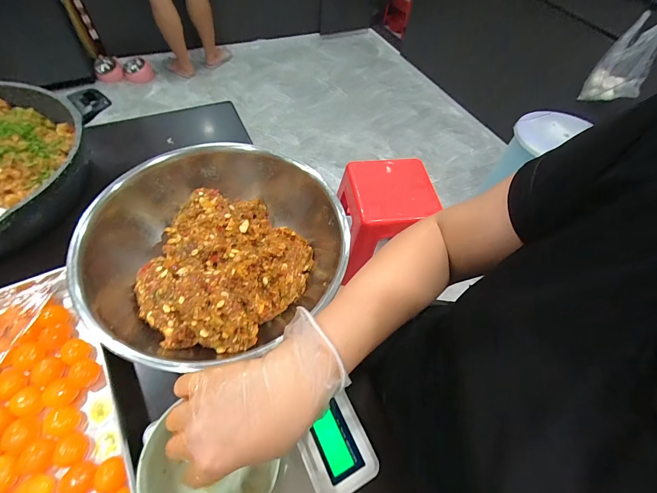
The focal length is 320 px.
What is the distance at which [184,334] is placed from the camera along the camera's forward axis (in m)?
0.366

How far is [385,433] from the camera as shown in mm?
363

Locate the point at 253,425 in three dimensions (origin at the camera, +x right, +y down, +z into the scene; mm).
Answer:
(-52, 125, 226)

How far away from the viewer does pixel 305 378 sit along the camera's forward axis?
23.5 centimetres

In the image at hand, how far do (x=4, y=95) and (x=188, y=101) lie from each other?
1.607 metres

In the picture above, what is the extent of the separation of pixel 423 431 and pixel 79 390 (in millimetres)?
391

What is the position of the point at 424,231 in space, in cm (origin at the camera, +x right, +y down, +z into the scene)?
(10.2, -1.6, 34.1)

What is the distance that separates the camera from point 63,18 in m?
1.982

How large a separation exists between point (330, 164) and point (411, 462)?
5.302 ft

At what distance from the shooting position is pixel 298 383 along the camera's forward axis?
0.234 m

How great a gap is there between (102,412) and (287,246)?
285 millimetres

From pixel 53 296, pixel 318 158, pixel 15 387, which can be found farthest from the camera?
pixel 318 158

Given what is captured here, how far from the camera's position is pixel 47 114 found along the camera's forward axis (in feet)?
1.879

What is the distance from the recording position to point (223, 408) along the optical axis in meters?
0.238

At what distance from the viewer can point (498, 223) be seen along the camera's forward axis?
27.7cm

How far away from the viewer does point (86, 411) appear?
1.195 feet

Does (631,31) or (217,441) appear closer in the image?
(217,441)

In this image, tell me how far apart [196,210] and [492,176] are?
67.40 inches

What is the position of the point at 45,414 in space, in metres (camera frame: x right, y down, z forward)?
(-0.308, 0.182, 0.352)

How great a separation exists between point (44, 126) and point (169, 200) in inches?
10.97

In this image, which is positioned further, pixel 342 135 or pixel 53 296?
pixel 342 135

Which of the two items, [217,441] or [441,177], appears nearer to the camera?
[217,441]

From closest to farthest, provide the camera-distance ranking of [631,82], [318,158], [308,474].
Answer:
[308,474]
[631,82]
[318,158]
